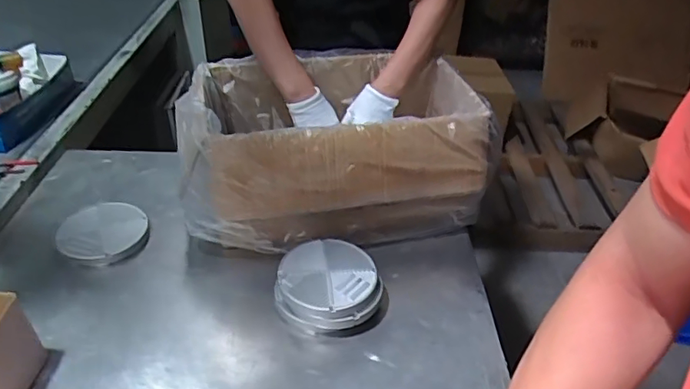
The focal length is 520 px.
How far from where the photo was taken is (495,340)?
723 mm

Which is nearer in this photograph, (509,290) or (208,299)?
(208,299)

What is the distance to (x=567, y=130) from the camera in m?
2.34

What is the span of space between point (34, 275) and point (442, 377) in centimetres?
59.5

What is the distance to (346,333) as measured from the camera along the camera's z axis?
0.72 metres

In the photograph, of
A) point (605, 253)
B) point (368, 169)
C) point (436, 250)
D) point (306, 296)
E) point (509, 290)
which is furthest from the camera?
point (509, 290)

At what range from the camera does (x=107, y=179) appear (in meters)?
0.92

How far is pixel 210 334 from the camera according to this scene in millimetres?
720

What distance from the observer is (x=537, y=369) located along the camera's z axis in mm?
390

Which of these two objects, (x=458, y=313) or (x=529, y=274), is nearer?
(x=458, y=313)

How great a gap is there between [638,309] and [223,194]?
1.719 feet

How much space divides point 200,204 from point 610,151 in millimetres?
1777

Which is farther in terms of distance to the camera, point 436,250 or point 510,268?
point 510,268

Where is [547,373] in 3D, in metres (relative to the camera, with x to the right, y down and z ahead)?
(0.149, 0.132, 0.386)

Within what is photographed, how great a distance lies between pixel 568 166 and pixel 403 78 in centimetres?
130.8

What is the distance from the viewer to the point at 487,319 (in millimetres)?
752

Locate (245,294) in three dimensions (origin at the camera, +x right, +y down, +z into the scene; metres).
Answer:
(-0.148, 0.149, 0.781)

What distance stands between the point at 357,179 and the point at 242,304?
249 millimetres

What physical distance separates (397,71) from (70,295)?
2.048ft

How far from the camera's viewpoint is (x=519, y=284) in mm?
1726

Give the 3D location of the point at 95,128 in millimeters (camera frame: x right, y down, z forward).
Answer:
(-514, -137, 1080)

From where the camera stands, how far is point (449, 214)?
86.3cm

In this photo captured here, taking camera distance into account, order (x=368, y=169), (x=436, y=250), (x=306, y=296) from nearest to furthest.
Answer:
(x=306, y=296), (x=368, y=169), (x=436, y=250)
